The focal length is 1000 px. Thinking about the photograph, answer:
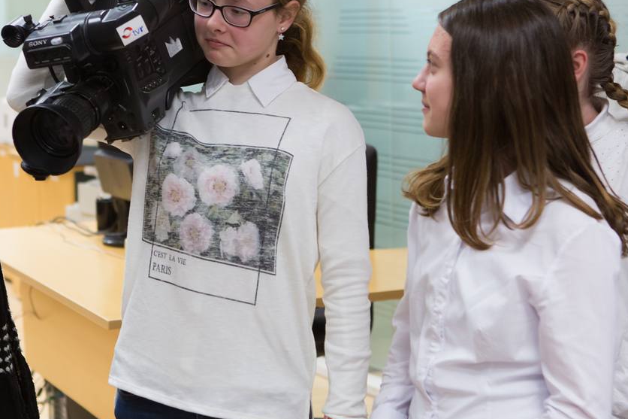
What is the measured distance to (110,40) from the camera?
1.31 meters

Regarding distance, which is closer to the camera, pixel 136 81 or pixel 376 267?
pixel 136 81

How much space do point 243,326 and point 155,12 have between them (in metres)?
0.44

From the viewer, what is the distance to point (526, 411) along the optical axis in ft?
3.83

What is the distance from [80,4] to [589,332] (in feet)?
2.73

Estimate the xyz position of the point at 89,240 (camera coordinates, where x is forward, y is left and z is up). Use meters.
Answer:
(3.53, 0.80, -0.11)

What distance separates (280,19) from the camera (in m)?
1.42

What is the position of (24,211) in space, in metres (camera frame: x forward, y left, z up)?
(6.20, 1.82, -0.01)

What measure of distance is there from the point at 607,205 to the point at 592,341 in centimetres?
17

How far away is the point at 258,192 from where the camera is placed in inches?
54.2

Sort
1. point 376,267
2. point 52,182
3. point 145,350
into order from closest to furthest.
point 145,350, point 376,267, point 52,182

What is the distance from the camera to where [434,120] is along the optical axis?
4.08ft

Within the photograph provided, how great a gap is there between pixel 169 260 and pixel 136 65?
280 mm

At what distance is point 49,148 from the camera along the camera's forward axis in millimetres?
1377

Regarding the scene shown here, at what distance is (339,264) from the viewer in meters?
1.37

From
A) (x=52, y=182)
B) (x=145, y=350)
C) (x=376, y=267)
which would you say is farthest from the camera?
(x=52, y=182)

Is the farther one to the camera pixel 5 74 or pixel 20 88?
pixel 5 74

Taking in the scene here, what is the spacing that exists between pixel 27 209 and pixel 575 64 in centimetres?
526

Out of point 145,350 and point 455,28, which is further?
point 145,350

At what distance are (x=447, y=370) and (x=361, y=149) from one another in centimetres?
36

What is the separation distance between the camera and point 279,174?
137cm

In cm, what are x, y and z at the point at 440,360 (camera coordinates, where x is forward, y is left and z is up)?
(121, -15, -18)

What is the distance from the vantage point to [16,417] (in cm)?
172
